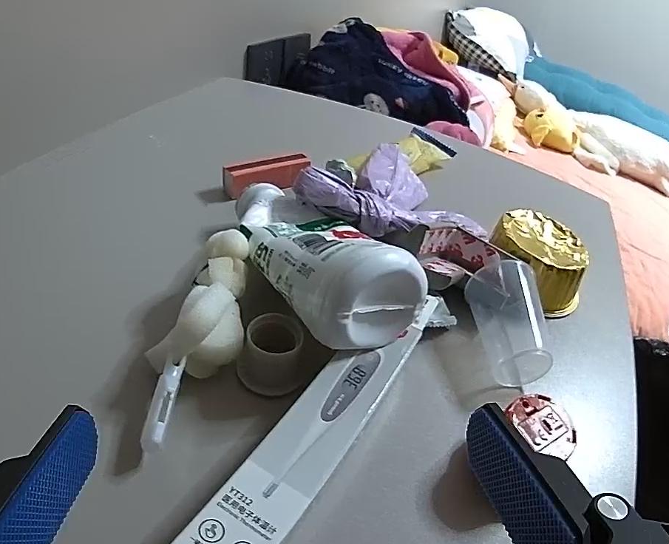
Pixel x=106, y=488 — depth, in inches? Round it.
It's 6 inches away.
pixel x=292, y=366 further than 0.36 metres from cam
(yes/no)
No.
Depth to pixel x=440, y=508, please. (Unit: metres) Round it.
Approximately 0.17 metres.
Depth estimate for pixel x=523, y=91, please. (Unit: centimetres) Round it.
Maybe 155 centimetres.
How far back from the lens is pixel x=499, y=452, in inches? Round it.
Its depth is about 4 inches.
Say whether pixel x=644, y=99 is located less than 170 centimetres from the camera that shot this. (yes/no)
No.
